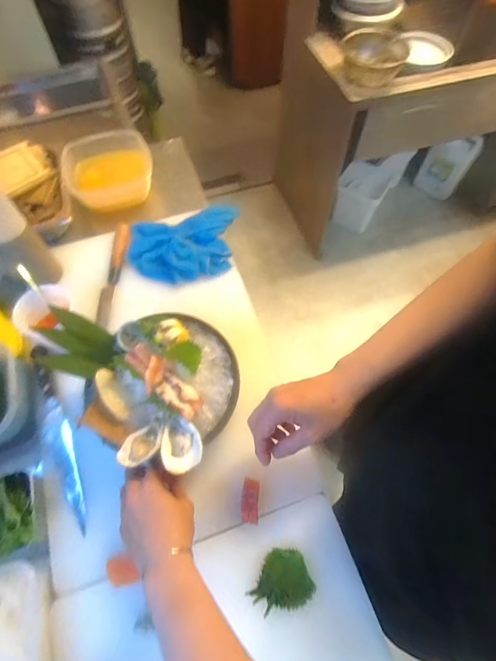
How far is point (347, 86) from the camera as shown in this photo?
3.831 feet

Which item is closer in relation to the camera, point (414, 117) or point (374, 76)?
point (374, 76)

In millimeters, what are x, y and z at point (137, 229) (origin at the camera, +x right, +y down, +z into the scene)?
(-232, -214, 762)

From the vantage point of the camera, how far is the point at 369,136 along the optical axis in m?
1.358

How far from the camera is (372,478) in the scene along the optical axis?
1.566 ft

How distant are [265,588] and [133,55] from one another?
2227mm

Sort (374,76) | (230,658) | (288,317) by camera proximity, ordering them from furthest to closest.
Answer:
1. (288,317)
2. (374,76)
3. (230,658)

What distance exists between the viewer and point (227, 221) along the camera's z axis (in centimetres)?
75.4

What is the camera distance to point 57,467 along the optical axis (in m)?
0.555

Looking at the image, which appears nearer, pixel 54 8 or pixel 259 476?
pixel 259 476

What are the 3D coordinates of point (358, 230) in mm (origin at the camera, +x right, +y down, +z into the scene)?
(563, -513, 1849)

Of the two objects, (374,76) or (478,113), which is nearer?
(374,76)

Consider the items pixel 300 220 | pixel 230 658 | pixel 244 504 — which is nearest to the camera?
pixel 230 658

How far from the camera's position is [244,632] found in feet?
1.488

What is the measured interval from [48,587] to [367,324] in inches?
62.57

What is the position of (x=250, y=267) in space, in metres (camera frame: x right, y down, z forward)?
(0.011, -0.315, 1.799)

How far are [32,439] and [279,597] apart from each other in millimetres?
448

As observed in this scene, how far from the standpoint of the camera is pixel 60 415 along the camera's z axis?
0.581m

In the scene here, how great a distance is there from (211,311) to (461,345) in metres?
1.402

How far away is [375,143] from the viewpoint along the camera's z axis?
1.413 metres

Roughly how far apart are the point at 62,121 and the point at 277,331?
3.800 ft

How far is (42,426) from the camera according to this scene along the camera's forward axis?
0.590m

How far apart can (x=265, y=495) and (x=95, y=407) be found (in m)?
0.278
